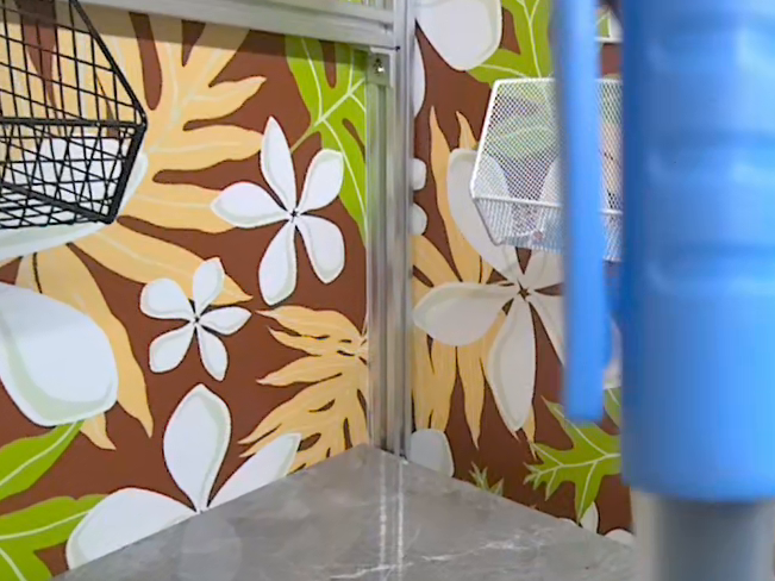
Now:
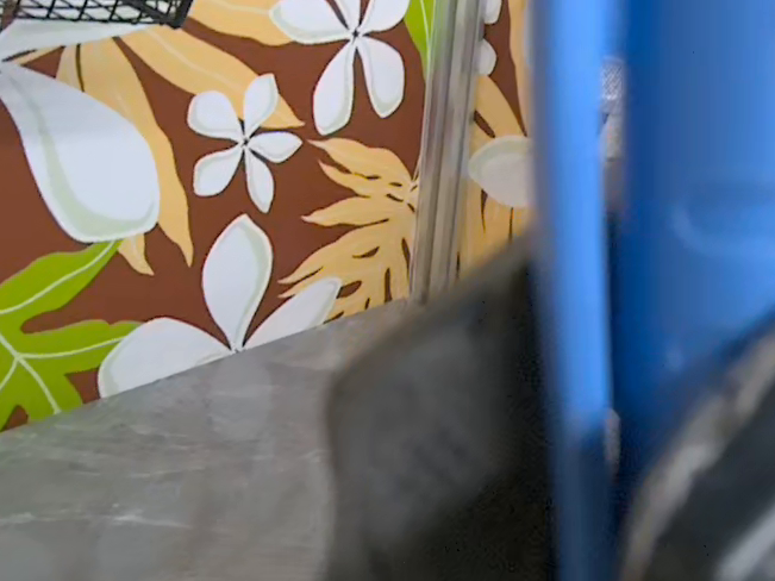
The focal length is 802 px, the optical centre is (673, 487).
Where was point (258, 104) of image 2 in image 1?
[206, 285]
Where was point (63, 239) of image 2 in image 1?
[27, 426]
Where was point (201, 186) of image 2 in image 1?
[157, 363]
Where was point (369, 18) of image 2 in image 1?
[305, 199]
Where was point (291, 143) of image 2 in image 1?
[240, 315]
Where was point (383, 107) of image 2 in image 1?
[326, 274]
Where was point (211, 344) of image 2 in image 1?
[175, 508]
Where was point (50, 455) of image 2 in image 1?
out of view
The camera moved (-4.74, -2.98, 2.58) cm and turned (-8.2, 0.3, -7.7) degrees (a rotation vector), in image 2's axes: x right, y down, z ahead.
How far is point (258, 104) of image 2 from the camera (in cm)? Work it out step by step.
In image 1: (206, 285)
Lens distortion: small, but non-square pixels can throw off triangulation
Estimated depth ≈ 59.8 cm
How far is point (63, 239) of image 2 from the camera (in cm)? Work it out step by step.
In image 1: (27, 426)
Lens distortion: small, but non-square pixels can throw off triangulation
Estimated depth ≈ 51.6 cm
